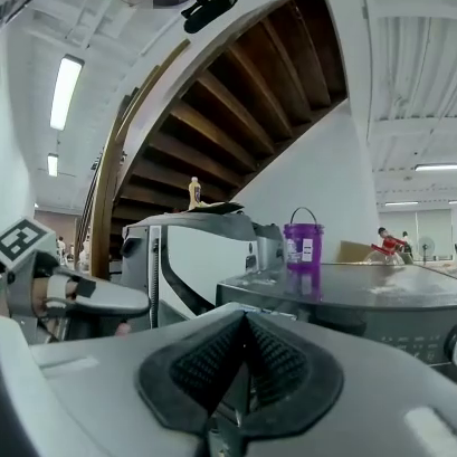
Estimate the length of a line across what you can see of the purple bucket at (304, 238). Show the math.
Physical size ≈ 13.5 cm
Edge pixels: (286, 240), (321, 240)
Apparent size = 321 - 286 = 35 px
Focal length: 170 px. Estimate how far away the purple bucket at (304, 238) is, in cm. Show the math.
Distance = focal length * physical size / apparent size = 170 * 13.5 / 35 = 65.6 cm
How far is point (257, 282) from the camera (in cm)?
40.6
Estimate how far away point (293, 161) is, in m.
1.78
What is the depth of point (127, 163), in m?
1.11
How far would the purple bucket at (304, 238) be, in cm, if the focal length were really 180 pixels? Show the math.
Distance = focal length * physical size / apparent size = 180 * 13.5 / 35 = 69.4 cm
